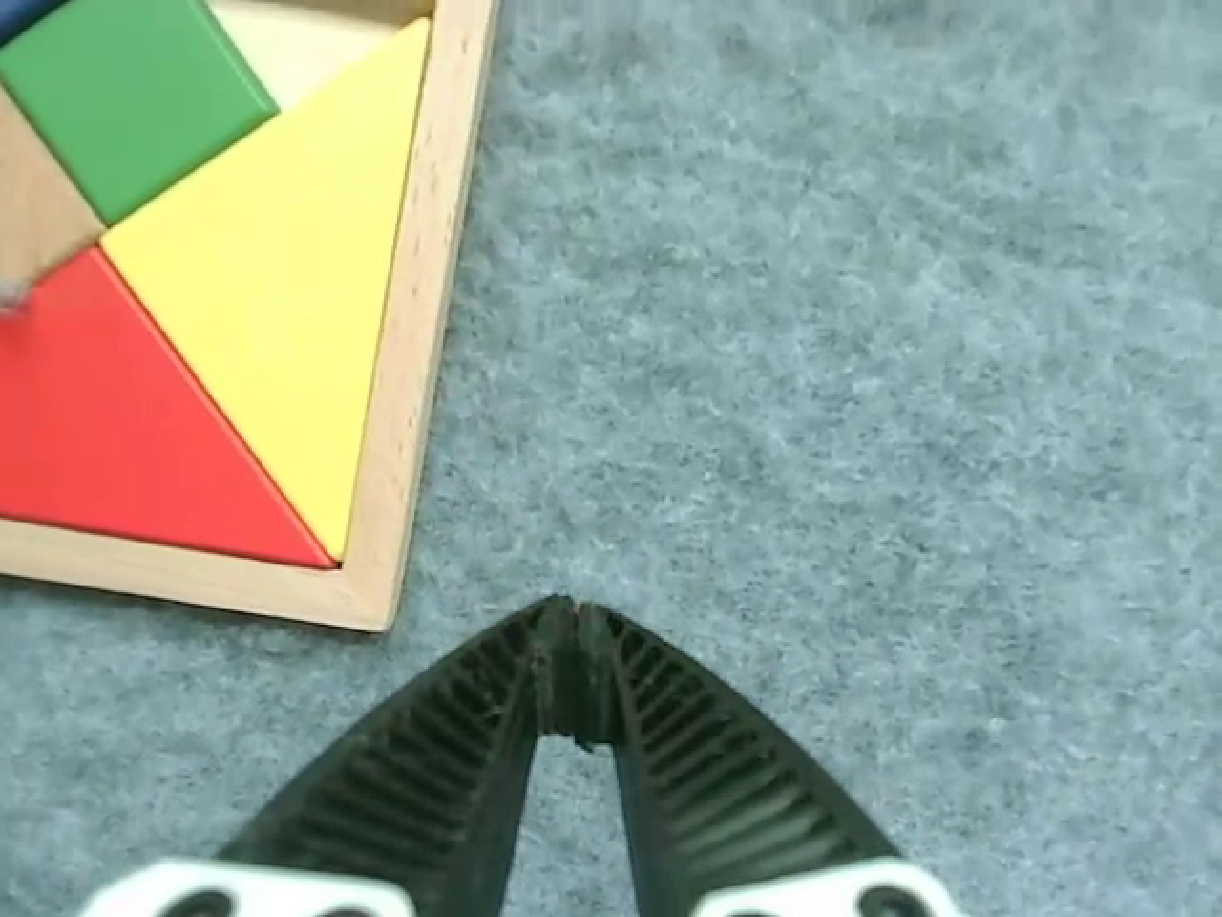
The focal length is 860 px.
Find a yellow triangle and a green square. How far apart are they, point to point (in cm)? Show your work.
Yellow triangle: at (256, 262), depth ~ 15.0 cm
Green square: at (138, 90), depth ~ 14.7 cm
Difference across the image ~ 3.4 cm
Depth difference = 15.0 - 14.7 = 0.3 cm
Distance = sqrt(difference across the image**2 + depth difference**2) = sqrt(3.4**2 + 0.3**2) = 3.4 cm
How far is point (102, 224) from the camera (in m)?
0.148
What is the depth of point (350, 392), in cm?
15.2
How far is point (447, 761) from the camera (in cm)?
9.2
